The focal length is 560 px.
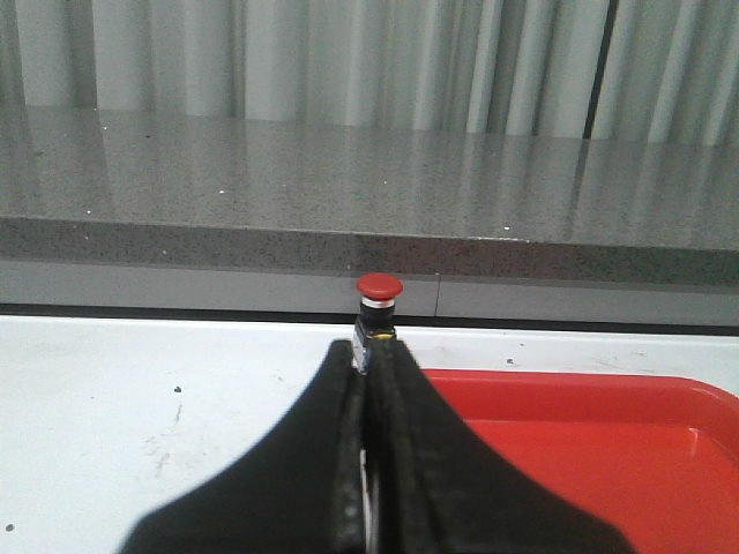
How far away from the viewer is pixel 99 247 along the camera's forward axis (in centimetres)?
51.7

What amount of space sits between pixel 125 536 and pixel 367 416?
274mm

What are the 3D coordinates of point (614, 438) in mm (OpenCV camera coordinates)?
(176, 135, 412)

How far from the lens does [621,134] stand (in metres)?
1.173

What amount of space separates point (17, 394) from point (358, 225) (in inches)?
12.00

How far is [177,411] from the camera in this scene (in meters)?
0.417

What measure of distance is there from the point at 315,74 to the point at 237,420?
0.834 meters

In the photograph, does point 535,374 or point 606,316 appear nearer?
point 535,374

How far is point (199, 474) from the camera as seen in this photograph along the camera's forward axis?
1.180 ft

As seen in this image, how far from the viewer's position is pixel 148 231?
51.2cm

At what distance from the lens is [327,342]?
20.49 inches

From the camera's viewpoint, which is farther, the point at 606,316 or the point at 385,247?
the point at 606,316

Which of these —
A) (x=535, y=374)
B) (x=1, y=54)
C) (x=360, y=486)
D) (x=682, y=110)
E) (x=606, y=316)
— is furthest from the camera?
(x=682, y=110)

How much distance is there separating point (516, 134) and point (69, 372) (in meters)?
0.925

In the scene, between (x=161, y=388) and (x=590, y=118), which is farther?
(x=590, y=118)

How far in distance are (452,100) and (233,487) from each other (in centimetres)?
112.1

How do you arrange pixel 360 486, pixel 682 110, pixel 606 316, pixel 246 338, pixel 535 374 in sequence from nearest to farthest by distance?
1. pixel 360 486
2. pixel 535 374
3. pixel 246 338
4. pixel 606 316
5. pixel 682 110

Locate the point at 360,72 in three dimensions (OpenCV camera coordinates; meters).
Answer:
(-0.018, -0.338, 1.070)

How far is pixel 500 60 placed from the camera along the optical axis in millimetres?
1097

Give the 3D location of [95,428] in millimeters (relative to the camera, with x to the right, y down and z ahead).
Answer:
(-190, 122, 394)

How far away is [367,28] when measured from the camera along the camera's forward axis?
1.038 meters

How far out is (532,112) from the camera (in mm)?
1130

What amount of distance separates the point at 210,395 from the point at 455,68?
85.7 centimetres
